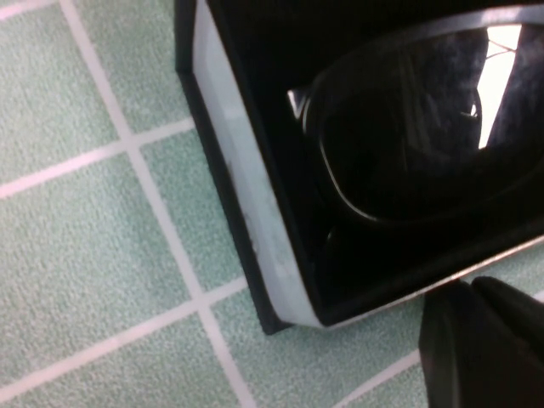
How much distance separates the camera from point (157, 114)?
0.121m

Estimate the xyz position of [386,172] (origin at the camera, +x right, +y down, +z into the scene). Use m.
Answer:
(0.020, -0.008, 0.089)

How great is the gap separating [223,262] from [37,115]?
0.053 meters

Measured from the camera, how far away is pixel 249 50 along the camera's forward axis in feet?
0.287

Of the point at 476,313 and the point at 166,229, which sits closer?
the point at 476,313

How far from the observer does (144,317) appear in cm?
11.2

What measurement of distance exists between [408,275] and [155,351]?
0.188 feet

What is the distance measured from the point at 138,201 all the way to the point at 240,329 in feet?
0.121

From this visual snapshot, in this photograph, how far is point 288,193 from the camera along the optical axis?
85 millimetres

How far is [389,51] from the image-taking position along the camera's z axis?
3.65 inches

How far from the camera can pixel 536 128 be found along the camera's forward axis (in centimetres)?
9.5

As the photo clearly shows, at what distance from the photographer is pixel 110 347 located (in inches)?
4.34

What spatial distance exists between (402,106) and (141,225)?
61 mm

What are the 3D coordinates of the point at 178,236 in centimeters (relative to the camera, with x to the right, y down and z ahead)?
(-2.1, 0.5, 11.7)

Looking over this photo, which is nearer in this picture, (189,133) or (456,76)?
(456,76)

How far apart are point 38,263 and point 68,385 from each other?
0.026 meters

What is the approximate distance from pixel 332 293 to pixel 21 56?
3.50 inches

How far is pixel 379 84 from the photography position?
0.091m

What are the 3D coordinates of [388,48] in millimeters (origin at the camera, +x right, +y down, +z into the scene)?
(21, -30, 93)

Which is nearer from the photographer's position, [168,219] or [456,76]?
[456,76]

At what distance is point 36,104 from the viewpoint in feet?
0.382
